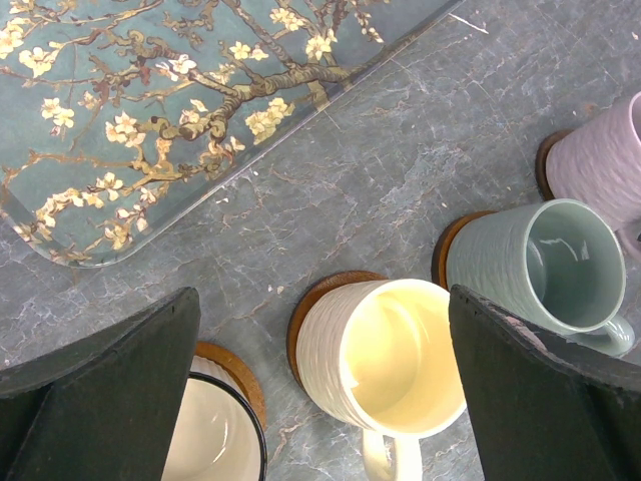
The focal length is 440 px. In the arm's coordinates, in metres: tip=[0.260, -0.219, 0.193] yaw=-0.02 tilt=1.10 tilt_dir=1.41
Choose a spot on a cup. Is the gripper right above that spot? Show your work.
Cup: at (563, 296)
Spot straight below the gripper: (257, 312)
Error right in the image ~ 0.227 m
Error up in the image ~ 0.011 m
Image right, in the arm's axes = (cos(yaw), sin(yaw)) = (cos(-0.02), sin(-0.02)) = (1.000, -0.020)
Image up, in the arm's axes = (-sin(yaw), cos(yaw)) = (0.020, 1.000)
Move = error right * image right + error up * image up = 0.227 * (1.000, -0.020) + 0.011 * (0.020, 1.000) = (0.227, 0.006) m
New position = tip + move = (0.260, -0.219) + (0.227, 0.006) = (0.487, -0.213) m
Length of the move = sqrt(0.227**2 + 0.006**2) = 0.227 m
Lined up (within 0.02 m)? 0.227 >= 0.02, so no
